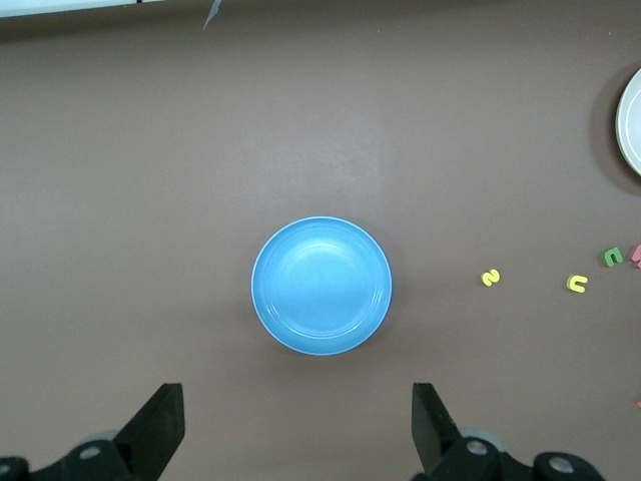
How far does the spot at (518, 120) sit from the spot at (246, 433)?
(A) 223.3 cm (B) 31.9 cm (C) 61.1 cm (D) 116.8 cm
C
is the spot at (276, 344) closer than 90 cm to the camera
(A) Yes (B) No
A
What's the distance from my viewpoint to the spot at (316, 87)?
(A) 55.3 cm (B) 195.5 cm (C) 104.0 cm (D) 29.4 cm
A
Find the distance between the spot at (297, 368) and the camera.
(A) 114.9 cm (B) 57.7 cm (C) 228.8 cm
B
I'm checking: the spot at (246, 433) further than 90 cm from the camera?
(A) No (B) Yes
A
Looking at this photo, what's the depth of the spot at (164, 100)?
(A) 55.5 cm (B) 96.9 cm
A
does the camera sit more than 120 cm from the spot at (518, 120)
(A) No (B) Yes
A
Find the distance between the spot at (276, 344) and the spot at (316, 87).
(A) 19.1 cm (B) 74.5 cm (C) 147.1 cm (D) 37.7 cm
D
